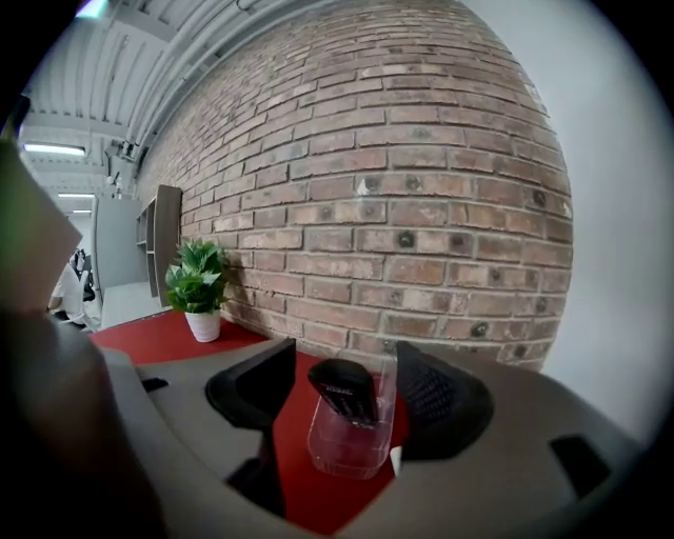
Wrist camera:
Question: Pick the farther one: point (337, 203) or the black remote control at (344, 393).
Answer: point (337, 203)

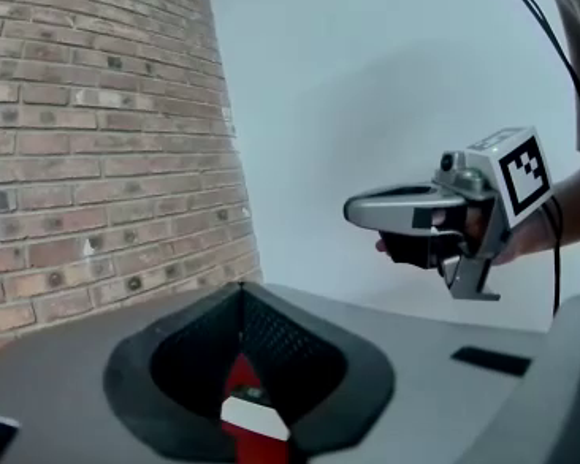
Question: Pick the farther one: point (192, 227) or point (447, 114).
Answer: point (192, 227)

